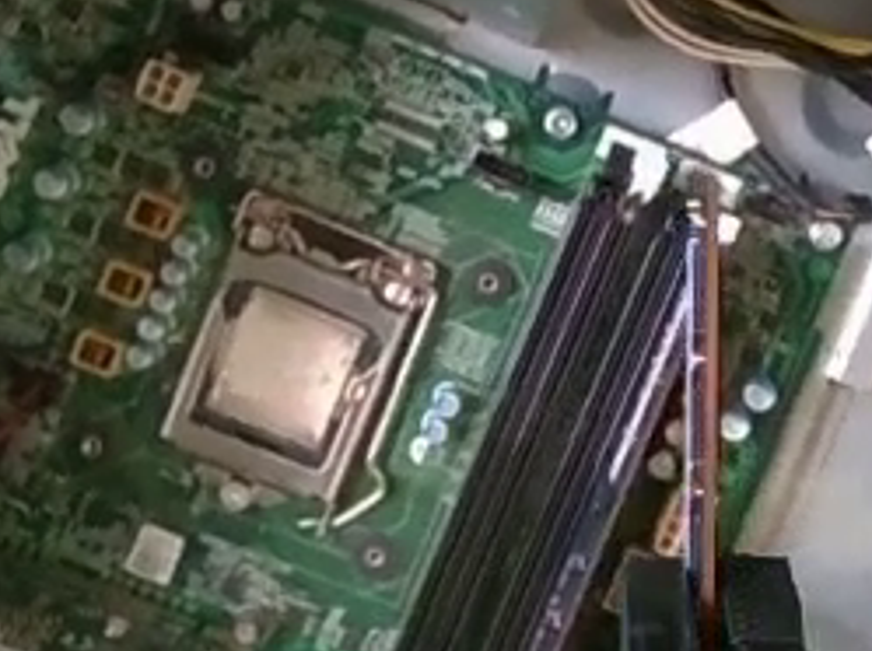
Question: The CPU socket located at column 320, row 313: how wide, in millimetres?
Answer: about 50 millimetres

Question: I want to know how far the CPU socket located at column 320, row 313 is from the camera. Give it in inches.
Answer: about 13.4 inches

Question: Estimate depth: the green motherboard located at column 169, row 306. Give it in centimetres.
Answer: about 33.5 centimetres

